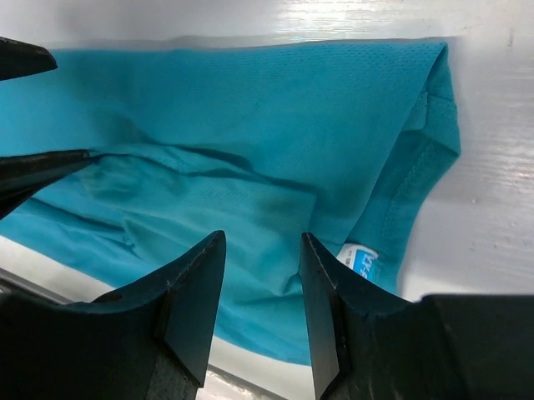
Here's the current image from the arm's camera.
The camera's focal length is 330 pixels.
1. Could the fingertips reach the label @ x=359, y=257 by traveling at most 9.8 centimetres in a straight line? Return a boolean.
True
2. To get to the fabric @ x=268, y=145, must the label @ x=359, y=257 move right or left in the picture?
Left.
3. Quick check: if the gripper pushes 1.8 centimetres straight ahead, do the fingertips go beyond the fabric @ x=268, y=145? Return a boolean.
False
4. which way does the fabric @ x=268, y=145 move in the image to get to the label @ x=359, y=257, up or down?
Down.
